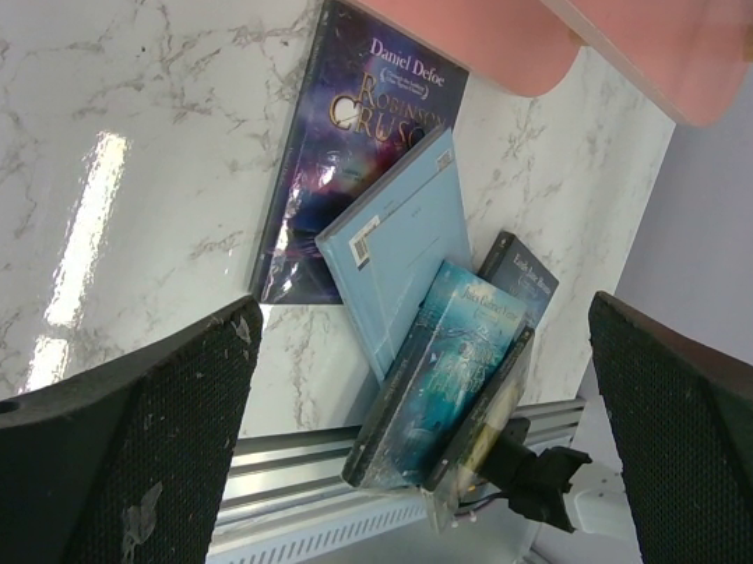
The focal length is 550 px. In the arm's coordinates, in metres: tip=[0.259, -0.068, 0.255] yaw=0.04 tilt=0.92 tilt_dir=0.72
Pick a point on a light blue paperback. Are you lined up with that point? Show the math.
Light blue paperback: at (386, 246)
Spot straight below the gripper: (117, 159)
Offset right in the picture ≈ 0.167 m
Offset up in the picture ≈ -0.091 m
Picture right, in the arm's axes = (cos(yaw), sin(yaw)) = (cos(0.04), sin(0.04)) = (0.999, 0.040)
Picture up, in the arm's axes = (-sin(yaw), cos(yaw)) = (-0.040, 0.999)
Move = offset right × picture right + offset up × picture up = 0.167 × (0.999, 0.040) + (-0.091) × (-0.040, 0.999) = (0.170, -0.084) m
Target = tip + move = (0.259, -0.068) + (0.170, -0.084) = (0.429, -0.152) m
Length of the move = √(0.170² + (-0.084)²) = 0.190 m
Lined up (within 0.02 m)? 0.190 ≥ 0.02, so no
